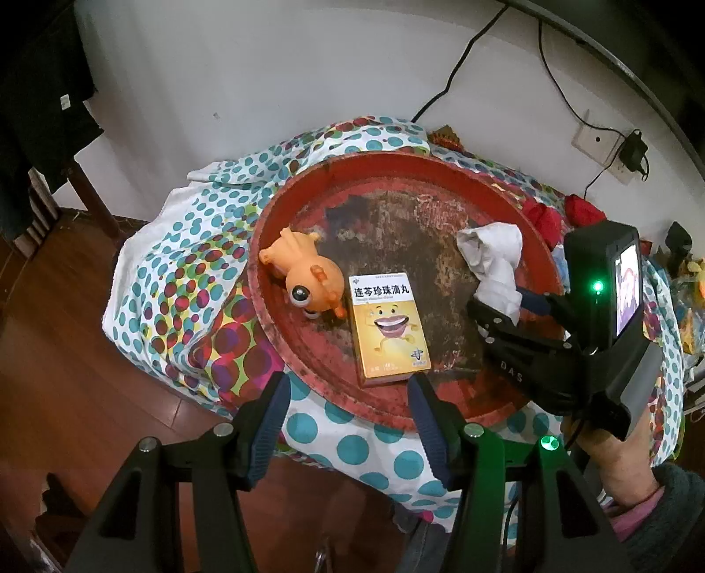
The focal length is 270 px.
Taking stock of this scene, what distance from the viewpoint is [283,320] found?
0.738ft

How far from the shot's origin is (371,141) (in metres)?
0.34

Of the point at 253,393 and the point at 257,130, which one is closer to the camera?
the point at 253,393

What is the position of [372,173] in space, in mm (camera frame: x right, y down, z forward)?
(32, -169, 319)

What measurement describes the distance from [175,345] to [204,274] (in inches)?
4.35

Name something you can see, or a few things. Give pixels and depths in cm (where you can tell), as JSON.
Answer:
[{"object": "round red tray", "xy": [265, 229], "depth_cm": 23.3}, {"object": "orange toy animal", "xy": [309, 273], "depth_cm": 19.1}, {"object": "yellow medicine box", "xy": [388, 326], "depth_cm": 20.0}, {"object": "socket", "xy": [591, 141]}, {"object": "rolled white sock", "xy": [489, 251], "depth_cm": 23.2}]

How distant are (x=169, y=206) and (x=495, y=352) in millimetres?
633

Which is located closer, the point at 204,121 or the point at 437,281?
the point at 437,281

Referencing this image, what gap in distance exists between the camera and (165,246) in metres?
0.42

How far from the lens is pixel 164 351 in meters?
0.33

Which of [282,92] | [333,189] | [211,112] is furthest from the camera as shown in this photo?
[211,112]

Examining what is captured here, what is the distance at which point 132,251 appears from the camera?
401 millimetres

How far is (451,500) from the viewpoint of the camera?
0.577 ft

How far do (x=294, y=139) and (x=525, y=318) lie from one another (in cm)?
50.1

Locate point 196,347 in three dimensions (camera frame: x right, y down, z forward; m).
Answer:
(-0.151, 0.043, 0.237)

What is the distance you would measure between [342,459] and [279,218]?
0.747 feet

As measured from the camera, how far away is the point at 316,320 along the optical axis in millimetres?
230

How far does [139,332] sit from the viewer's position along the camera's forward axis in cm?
33.7
